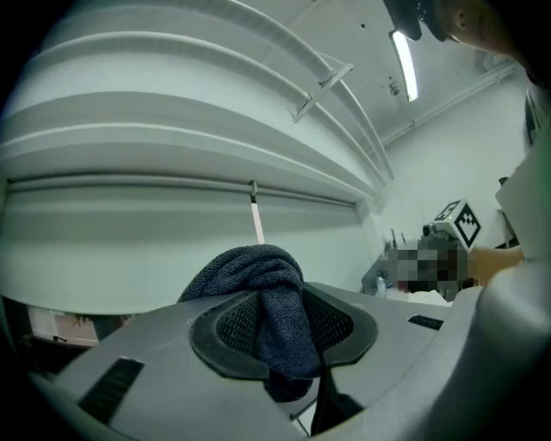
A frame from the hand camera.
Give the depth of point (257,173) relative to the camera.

Roughly 75.5 centimetres from the viewpoint.

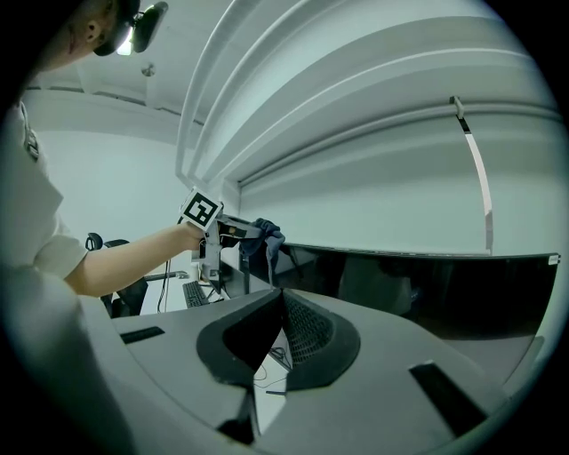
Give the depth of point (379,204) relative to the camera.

Roughly 50.1 centimetres from the viewpoint.

